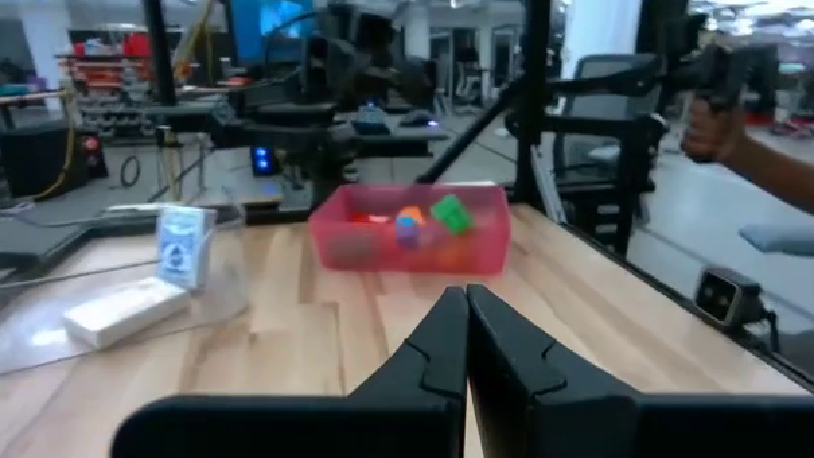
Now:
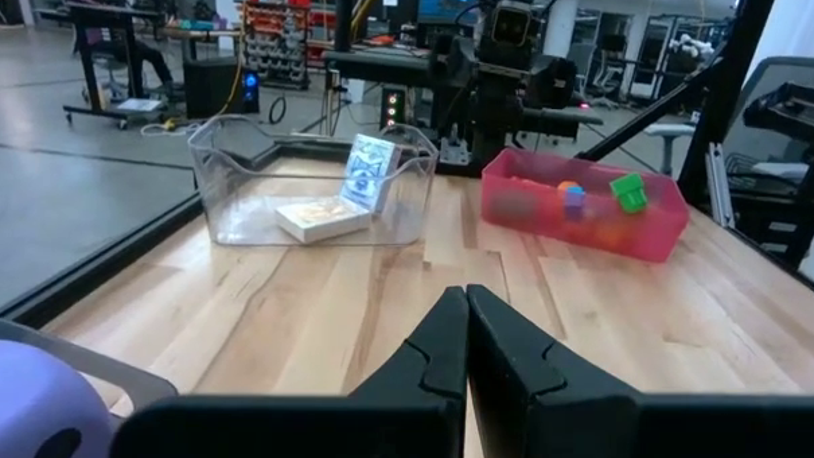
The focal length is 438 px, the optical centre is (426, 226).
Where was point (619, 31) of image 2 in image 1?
[470, 44]
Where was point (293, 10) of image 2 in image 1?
[131, 59]
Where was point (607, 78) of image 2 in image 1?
[468, 87]
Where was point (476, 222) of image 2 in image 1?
[316, 272]
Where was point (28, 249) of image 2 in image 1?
out of view
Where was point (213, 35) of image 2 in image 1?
[32, 99]
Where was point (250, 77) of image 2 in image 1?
[89, 139]
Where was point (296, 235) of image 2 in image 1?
[89, 340]
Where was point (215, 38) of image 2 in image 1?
[39, 101]
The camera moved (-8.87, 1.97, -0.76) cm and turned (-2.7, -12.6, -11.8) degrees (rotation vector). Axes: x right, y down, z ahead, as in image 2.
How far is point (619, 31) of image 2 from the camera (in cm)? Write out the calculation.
Same point in image 1: (470, 44)
Lens distortion: small
Without the rotation = (470, 44) rotated by (2.7, 12.6, 11.8) degrees = (615, 32)
Disparity in x = 615 − 619 = -4 px, too small to triangulate
Depth ≈ 429.5 cm
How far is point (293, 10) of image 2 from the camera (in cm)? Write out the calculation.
Same point in image 1: (131, 59)
Lens distortion: small
Without the rotation = (131, 59) rotated by (2.7, 12.6, 11.8) degrees = (287, 11)
Disparity in x = 287 − 293 = -6 px, too small to triangulate
Depth ≈ 457.6 cm
